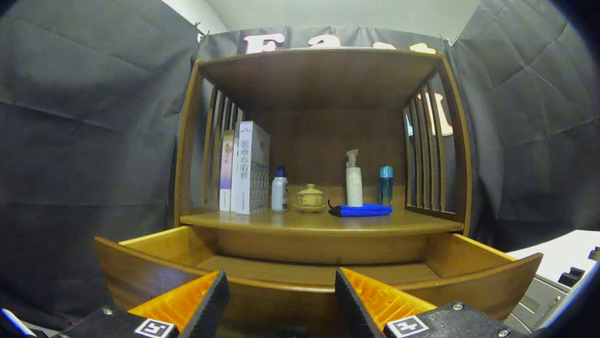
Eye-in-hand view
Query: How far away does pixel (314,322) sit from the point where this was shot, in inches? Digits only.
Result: 6.7
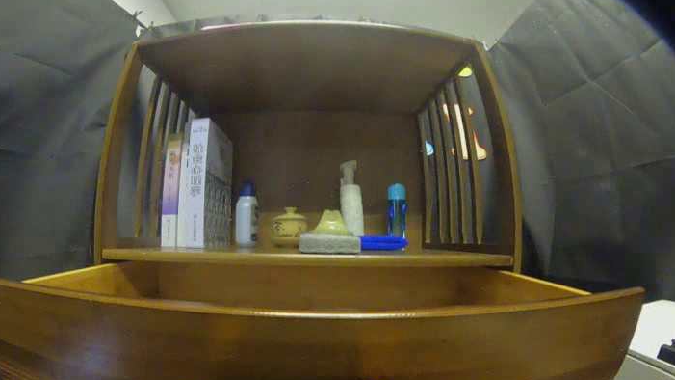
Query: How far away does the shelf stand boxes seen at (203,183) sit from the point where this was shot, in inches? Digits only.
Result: 18.5
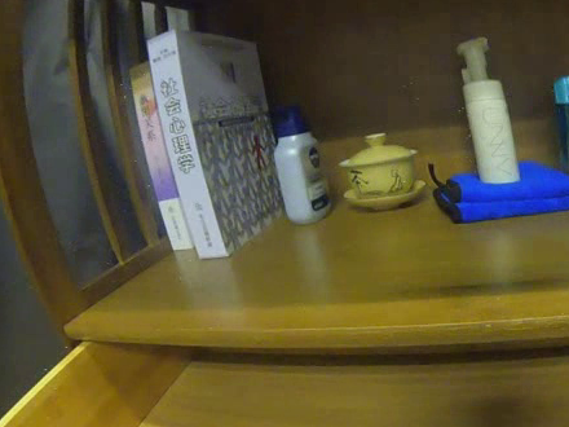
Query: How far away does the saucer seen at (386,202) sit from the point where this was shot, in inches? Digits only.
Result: 16.1
